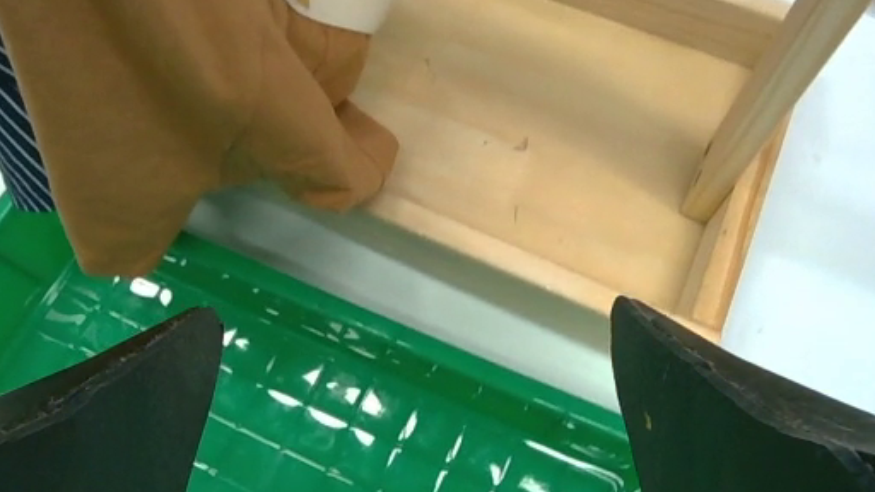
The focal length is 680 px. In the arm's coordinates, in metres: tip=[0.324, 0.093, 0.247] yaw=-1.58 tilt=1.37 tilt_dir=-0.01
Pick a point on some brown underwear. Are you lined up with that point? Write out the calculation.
Brown underwear: pixel (146, 55)
Where the gripper would land, going straight down: (437, 476)
Error right in the image ≈ -0.086 m
Error up in the image ≈ 0.095 m
Image right, in the arm's axes = (cos(yaw), sin(yaw)) = (cos(-1.58), sin(-1.58)) = (-0.009, -1.000)
Image up, in the arm's axes = (-sin(yaw), cos(yaw)) = (1.000, -0.009)
Move = error right * image right + error up * image up = -0.086 * (-0.009, -1.000) + 0.095 * (1.000, -0.009) = (0.096, 0.085) m
Target = tip + move = (0.324, 0.093) + (0.096, 0.085) = (0.420, 0.178) m
Distance to move = sqrt(0.096^2 + 0.085^2) = 0.128 m
Lined up (within 0.02 m)? 0.128 >= 0.02, so no
